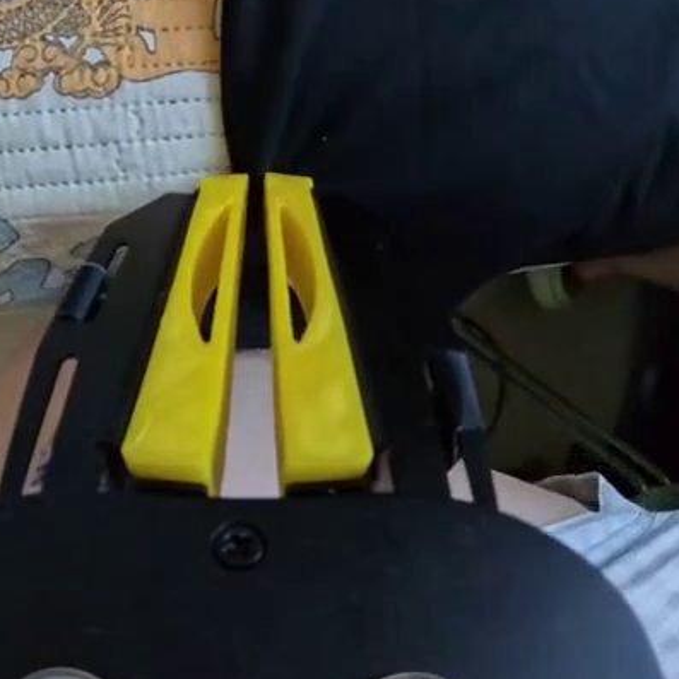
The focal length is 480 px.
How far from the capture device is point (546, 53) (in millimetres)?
212

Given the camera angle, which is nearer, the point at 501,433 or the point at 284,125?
the point at 284,125

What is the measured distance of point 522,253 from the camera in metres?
0.288

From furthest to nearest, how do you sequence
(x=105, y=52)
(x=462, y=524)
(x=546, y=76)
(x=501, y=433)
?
1. (x=501, y=433)
2. (x=546, y=76)
3. (x=105, y=52)
4. (x=462, y=524)

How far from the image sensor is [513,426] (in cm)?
115.7

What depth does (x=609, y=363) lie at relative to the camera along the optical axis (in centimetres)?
122.0

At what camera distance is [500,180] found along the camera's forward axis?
0.240 meters

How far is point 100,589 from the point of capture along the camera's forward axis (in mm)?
51

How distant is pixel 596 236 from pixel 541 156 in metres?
0.092

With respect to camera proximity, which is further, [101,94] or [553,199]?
[553,199]

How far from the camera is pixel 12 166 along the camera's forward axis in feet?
0.527

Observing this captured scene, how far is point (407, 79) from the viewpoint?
0.197m

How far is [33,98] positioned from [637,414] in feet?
4.848

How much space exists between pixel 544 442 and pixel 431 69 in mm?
1184

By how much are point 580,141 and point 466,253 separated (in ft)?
0.303

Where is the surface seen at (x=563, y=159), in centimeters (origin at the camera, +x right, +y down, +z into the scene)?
(12.9, -9.0, 24.5)

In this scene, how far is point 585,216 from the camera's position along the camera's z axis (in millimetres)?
279

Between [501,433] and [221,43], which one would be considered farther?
[501,433]

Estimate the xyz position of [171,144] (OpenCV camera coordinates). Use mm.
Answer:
(-69, -78, 178)

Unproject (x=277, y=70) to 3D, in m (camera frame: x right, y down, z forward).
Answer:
(-0.023, -0.108, 0.173)

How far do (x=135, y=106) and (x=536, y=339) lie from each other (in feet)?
3.499

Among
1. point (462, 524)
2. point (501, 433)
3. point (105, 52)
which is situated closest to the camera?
point (462, 524)

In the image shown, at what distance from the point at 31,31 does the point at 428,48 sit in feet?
0.595
